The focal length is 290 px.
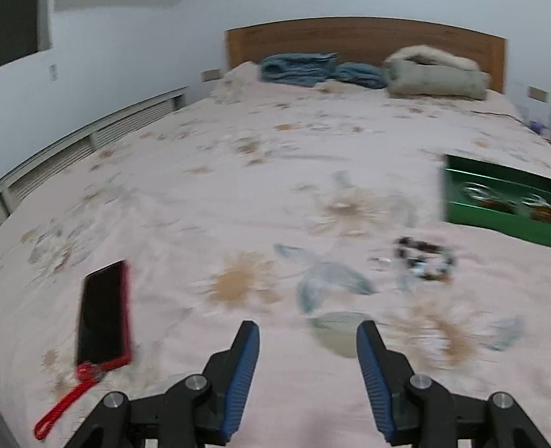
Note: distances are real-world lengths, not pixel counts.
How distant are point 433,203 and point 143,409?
1.375 ft

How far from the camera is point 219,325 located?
241mm

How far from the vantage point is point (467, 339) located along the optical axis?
0.19m

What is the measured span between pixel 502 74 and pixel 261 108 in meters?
1.55

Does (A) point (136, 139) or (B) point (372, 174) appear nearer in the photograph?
(B) point (372, 174)

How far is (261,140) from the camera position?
0.71 m

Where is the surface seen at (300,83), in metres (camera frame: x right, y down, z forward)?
(0.113, -0.755, 1.401)

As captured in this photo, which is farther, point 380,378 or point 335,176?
point 335,176

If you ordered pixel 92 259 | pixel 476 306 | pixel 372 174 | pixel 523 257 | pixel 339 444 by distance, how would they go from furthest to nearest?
pixel 372 174, pixel 92 259, pixel 523 257, pixel 476 306, pixel 339 444

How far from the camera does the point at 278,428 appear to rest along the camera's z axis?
0.16m

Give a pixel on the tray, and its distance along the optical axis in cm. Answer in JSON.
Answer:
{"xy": [521, 225], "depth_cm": 28.0}

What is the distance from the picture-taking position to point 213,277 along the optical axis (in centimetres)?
29.6

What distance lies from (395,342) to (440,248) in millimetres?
148

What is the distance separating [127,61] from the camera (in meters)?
1.48

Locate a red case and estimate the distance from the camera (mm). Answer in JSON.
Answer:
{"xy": [102, 311], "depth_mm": 280}

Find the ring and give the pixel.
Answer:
(380, 260)

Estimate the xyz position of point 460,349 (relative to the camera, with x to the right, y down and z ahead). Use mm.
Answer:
(152, 102, 184)

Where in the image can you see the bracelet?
(424, 259)

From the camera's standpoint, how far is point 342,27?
57.85 inches

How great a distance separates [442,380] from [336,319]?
0.342 ft

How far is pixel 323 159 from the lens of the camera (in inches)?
21.60
